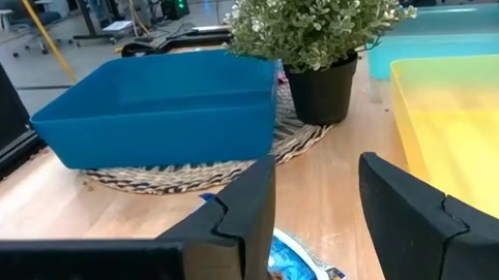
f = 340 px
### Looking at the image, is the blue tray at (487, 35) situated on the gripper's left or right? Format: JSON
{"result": "right"}

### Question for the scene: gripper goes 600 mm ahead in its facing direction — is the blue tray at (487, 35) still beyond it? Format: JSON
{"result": false}

